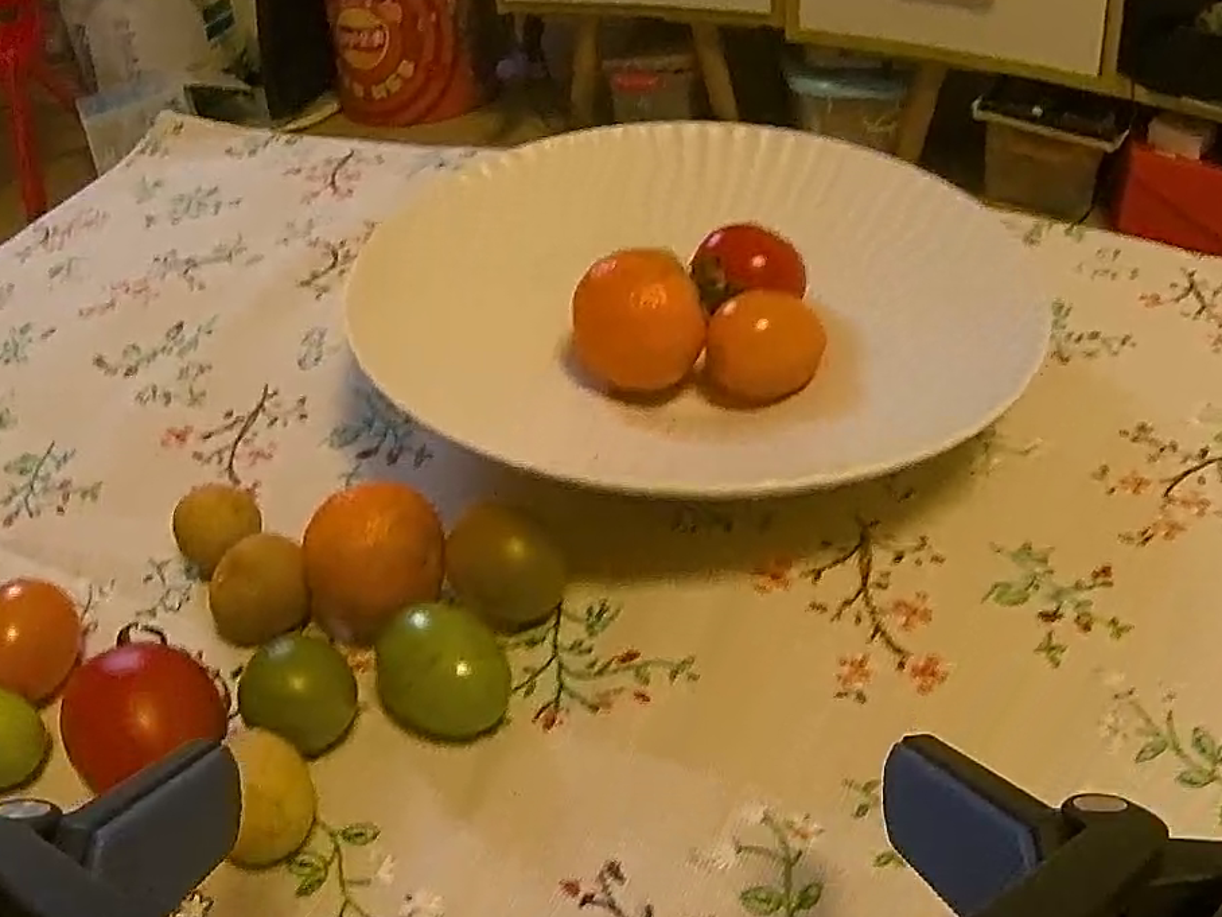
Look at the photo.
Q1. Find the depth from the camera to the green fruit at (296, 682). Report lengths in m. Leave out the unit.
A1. 0.210

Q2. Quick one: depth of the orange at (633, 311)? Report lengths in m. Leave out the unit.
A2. 0.273

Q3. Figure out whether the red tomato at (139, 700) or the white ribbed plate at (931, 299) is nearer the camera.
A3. red tomato

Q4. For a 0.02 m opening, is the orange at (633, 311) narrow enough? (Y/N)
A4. N.

